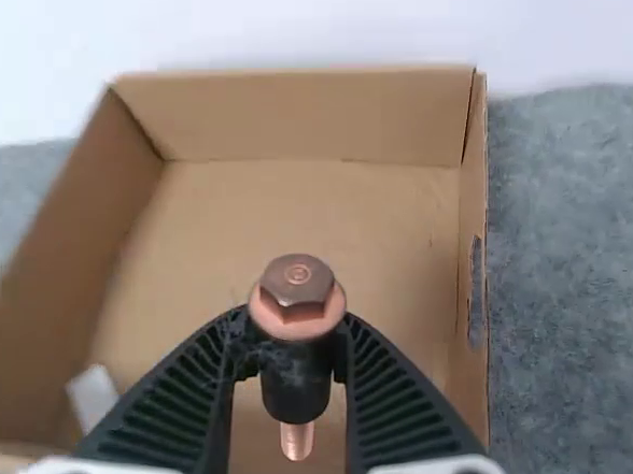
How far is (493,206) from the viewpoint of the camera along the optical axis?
266 millimetres

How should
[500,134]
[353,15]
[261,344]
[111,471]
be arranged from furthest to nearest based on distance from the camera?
[500,134] → [353,15] → [261,344] → [111,471]

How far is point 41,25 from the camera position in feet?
0.89

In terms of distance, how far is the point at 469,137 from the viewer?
25.4 centimetres

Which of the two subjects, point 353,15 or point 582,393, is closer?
point 582,393

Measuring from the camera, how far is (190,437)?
8.5 centimetres

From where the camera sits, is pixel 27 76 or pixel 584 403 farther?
pixel 27 76

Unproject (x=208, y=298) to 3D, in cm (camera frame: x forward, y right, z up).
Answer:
(26.2, -5.8, -3.3)

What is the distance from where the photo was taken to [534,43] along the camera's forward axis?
0.28 m

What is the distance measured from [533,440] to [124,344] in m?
0.20

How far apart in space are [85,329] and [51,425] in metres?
0.05

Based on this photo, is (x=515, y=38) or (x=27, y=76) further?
(x=27, y=76)

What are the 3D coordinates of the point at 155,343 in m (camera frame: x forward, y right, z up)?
(0.255, -0.084, -0.056)

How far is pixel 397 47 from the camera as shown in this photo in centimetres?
28.0

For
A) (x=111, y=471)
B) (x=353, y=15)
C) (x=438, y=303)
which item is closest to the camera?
(x=111, y=471)

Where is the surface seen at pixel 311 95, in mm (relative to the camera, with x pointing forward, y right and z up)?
(253, -3, 74)

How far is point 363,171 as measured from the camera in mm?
286

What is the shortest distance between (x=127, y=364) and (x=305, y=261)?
0.17m

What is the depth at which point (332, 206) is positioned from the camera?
0.912 feet

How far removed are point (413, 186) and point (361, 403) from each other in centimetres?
19.6

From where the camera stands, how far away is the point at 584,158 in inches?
10.70

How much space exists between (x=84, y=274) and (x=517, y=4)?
0.27 metres

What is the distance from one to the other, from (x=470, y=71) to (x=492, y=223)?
0.260ft
